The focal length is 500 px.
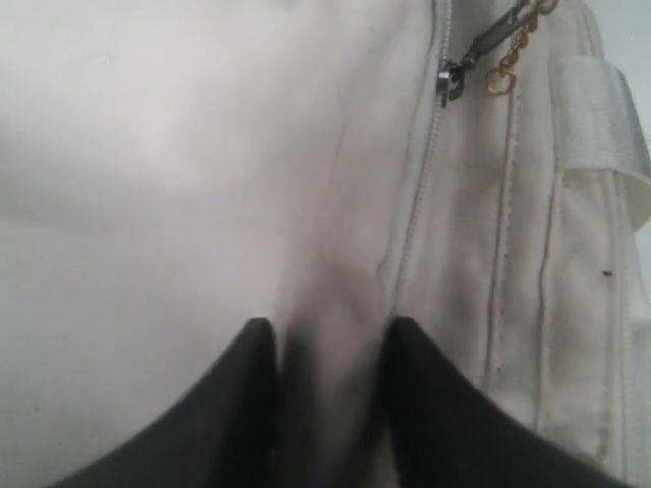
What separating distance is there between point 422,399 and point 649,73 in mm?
362

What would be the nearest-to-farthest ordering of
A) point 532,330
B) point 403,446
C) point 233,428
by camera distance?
point 233,428 → point 403,446 → point 532,330

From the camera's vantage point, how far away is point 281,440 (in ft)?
0.36

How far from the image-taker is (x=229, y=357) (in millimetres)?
95

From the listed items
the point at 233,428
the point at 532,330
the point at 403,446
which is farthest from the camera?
the point at 532,330

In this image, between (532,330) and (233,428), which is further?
(532,330)

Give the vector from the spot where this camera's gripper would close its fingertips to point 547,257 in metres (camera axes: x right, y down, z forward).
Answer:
(0.053, -0.023, 0.003)

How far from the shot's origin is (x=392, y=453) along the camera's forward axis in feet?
0.35

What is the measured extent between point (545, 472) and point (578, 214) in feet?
0.27

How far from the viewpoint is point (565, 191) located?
0.422 feet

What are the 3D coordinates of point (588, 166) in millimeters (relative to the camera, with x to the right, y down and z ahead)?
(67, -14, 129)

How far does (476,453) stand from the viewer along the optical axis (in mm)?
66

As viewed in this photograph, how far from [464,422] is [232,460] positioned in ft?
0.11

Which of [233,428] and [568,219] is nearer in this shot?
[233,428]

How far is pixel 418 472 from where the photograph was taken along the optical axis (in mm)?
84

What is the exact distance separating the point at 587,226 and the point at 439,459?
81 mm

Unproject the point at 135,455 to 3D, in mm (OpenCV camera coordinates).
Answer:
(-24, 30, 65)

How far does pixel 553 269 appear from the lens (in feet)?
0.40

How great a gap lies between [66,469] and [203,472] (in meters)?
0.10

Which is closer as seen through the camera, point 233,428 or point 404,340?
point 233,428

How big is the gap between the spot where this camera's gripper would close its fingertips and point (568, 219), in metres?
0.07

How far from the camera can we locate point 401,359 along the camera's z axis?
97mm

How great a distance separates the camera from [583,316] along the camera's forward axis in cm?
11.7

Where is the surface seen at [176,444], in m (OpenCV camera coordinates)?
(-0.020, 0.030, 0.068)

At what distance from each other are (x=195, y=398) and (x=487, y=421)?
45 mm
